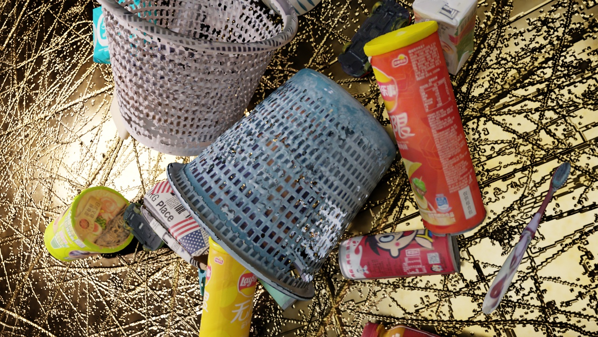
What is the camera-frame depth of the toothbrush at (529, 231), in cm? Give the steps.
Opposite edges: (569, 163), (484, 313)
Actual span across the line of sight ≈ 18.7 cm
Apparent span = √((569 − 484)² + (313 − 163)²) = 172 px
Focal length ≈ 430 px
Depth = focal length × actual span ÷ apparent span = 430 × 18.7 ÷ 172 = 46.8 cm
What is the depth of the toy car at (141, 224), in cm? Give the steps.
Opposite edges: (128, 205), (156, 250)
Actual span across the line of sight ≈ 8.5 cm
Apparent span = √((156 − 128)² + (250 − 205)²) = 53 px
Depth = focal length × actual span ÷ apparent span = 430 × 8.5 ÷ 53 = 69.0 cm
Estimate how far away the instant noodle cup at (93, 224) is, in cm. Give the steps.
Opposite edges: (44, 234), (133, 235)
Actual span across the line of sight ≈ 14.9 cm
Apparent span = √((133 − 44)² + (235 − 234)²) = 89 px
Depth = focal length × actual span ÷ apparent span = 430 × 14.9 ÷ 89 = 72.0 cm
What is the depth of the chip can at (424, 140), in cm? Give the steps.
Opposite edges: (400, 28), (452, 234)
Actual span across the line of sight ≈ 22.1 cm
Apparent span = √((452 − 400)² + (234 − 28)²) = 212 px
Depth = focal length × actual span ÷ apparent span = 430 × 22.1 ÷ 212 = 44.8 cm
